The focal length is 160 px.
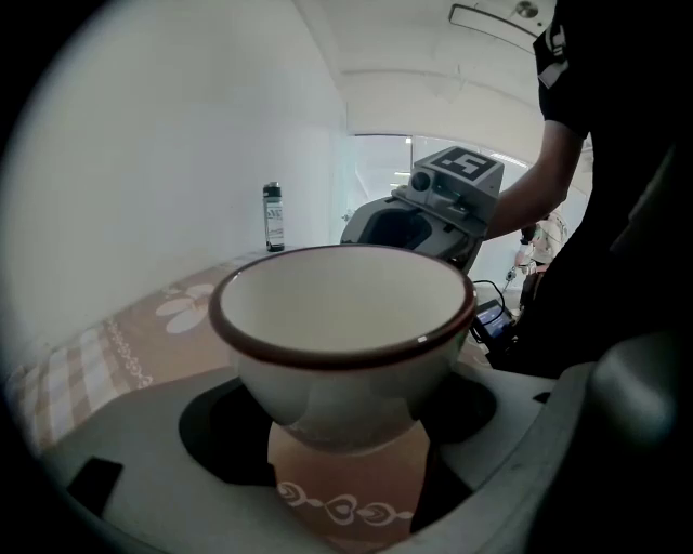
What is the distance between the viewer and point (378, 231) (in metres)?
0.144

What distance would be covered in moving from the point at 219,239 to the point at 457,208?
1.991 ft

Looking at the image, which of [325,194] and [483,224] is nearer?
[483,224]

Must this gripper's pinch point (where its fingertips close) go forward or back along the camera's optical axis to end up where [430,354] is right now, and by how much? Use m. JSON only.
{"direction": "back", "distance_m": 0.064}

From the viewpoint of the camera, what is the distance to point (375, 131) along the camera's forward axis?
1989 mm

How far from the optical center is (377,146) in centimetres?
217.4

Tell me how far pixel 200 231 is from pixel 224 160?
25.1 cm

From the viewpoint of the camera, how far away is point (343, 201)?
1.997 metres

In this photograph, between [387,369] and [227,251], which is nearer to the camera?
[387,369]

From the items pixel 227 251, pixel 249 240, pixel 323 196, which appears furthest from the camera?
pixel 323 196

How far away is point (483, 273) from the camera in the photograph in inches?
83.29

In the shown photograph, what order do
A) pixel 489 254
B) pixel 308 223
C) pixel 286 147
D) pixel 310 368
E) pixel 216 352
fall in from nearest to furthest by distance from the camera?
pixel 310 368 → pixel 216 352 → pixel 286 147 → pixel 308 223 → pixel 489 254

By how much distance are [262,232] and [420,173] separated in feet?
2.255

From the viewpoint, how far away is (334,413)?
0.045 m

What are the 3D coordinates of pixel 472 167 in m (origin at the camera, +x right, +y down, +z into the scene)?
(0.119, -0.103, 0.114)

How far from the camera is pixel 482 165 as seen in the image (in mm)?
111

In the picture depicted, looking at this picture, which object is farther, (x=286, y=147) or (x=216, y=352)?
(x=286, y=147)

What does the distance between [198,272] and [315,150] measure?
1.171m

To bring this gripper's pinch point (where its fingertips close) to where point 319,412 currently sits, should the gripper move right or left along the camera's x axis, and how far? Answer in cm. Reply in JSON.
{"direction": "left", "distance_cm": 1.7}

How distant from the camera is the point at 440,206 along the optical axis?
13.0cm

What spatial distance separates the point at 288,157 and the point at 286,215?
1.085 ft

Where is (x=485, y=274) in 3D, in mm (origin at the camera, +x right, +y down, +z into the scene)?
(2182, -29, 2101)

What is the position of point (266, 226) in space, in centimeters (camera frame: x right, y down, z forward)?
(-30.2, -18.9, 57.1)

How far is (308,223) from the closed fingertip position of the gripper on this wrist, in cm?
113.8

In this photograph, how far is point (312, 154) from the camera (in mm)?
1010

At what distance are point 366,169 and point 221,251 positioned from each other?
104.21 inches

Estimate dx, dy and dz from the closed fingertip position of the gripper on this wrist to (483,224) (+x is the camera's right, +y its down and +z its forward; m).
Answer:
(0.118, -0.101, 0.010)
